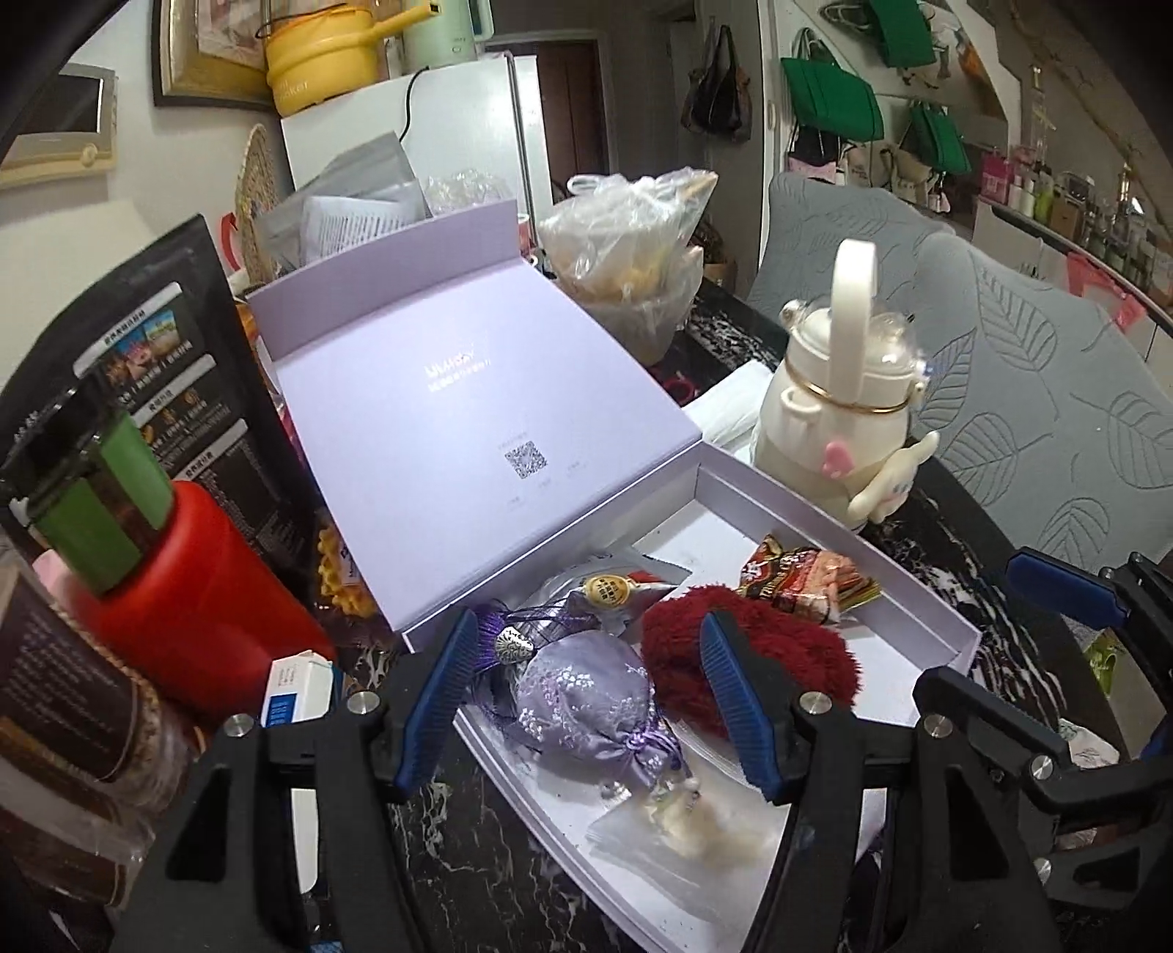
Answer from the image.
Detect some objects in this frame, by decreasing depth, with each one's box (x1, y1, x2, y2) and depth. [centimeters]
gray leaf-pattern chair: [748, 173, 951, 320]; 66.9 cm
clear plastic bag: [424, 169, 515, 216]; 49.8 cm
clear plastic bag: [257, 133, 427, 271]; 34.6 cm
clear plastic bag: [538, 168, 718, 364]; 33.6 cm
lavender cardboard box: [250, 202, 979, 953]; 25.7 cm
snack packet: [507, 548, 689, 650]; 22.1 cm
white cartoon water bottle: [754, 239, 939, 528]; 21.3 cm
snack packet: [737, 534, 881, 624]; 20.9 cm
purple sachet pouch: [510, 630, 685, 788]; 17.7 cm
dark red plush item: [641, 586, 861, 737]; 16.5 cm
clear plastic bag: [586, 779, 768, 927]; 16.5 cm
small white box: [261, 650, 334, 894]; 15.9 cm

